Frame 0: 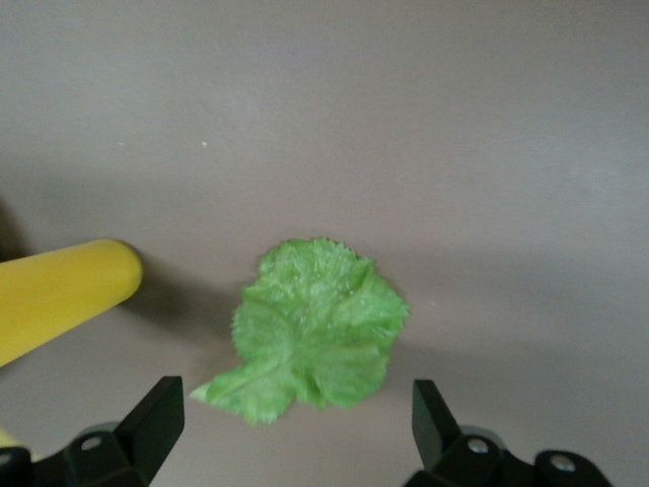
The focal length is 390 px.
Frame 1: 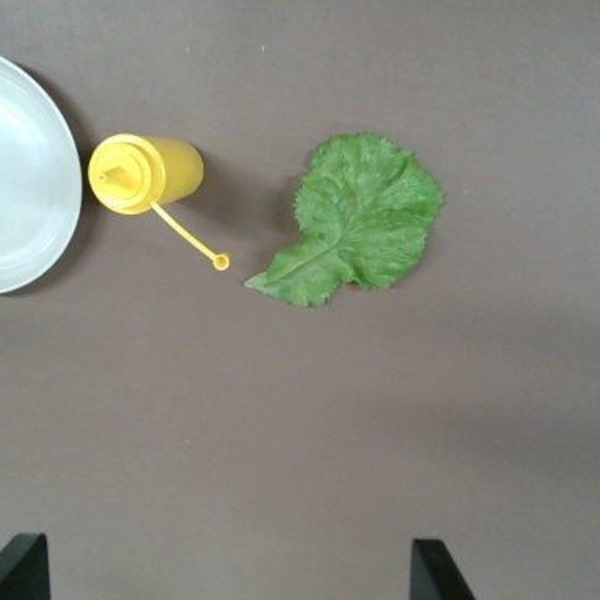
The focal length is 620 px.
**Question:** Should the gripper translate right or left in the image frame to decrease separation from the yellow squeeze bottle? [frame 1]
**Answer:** Left.

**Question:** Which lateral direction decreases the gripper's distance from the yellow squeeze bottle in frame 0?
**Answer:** Left.

